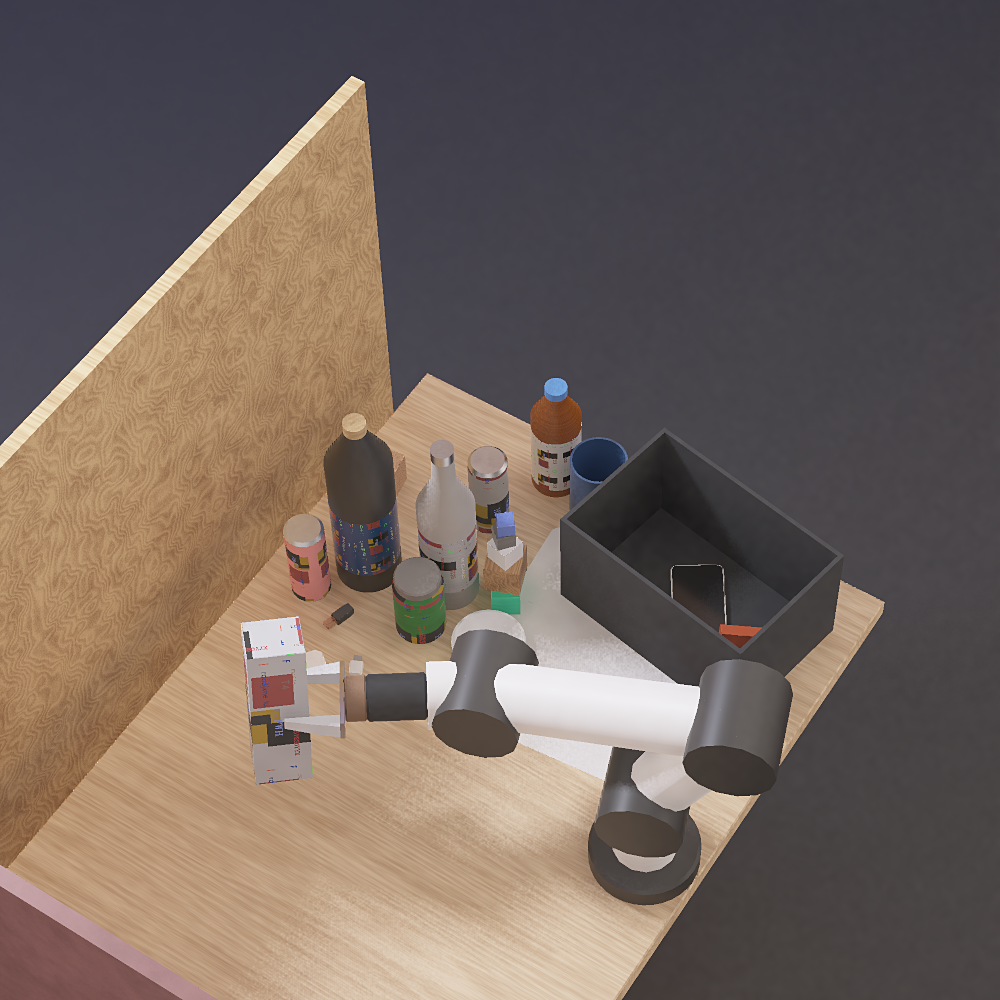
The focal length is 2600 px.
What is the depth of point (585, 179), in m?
4.829
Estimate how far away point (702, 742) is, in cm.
286.4
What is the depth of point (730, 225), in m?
4.754
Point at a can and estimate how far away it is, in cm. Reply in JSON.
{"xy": [488, 485], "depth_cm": 341.1}
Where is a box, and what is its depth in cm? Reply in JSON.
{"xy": [276, 699], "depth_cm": 306.1}
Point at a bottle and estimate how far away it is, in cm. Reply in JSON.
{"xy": [554, 438], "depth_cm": 343.2}
